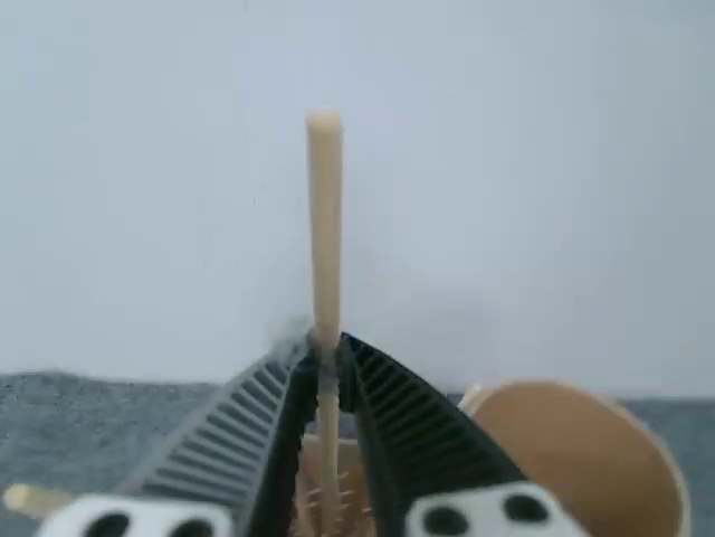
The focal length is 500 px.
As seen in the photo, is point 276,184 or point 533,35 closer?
point 533,35

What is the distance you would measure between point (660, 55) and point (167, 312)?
0.349 m

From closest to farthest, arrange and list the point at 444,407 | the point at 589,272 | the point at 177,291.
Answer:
the point at 444,407, the point at 177,291, the point at 589,272

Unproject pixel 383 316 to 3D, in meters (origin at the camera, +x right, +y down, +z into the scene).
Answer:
(0.021, 0.036, 0.389)

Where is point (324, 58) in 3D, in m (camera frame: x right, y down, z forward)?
(-0.017, -0.112, 0.269)

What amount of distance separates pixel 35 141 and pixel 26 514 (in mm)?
224

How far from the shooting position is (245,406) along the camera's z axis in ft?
0.314

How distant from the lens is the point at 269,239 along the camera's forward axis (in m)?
0.333

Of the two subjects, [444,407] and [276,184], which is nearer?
[444,407]

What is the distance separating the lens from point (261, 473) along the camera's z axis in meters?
0.082

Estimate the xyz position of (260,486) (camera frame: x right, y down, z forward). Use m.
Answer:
(-0.015, 0.034, 0.079)

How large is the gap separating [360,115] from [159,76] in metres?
0.109

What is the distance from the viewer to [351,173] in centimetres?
31.2

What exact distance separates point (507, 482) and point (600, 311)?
0.380m

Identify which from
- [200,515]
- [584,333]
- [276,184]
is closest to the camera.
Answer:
[200,515]

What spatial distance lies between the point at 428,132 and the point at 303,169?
0.079 metres

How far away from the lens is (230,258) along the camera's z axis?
33.7 centimetres

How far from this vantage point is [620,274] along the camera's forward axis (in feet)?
1.286

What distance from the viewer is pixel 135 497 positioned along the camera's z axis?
0.074 meters

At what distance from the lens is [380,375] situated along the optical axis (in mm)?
107

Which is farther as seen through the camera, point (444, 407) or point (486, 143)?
point (486, 143)

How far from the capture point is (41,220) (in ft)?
0.986

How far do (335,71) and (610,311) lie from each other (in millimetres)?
298
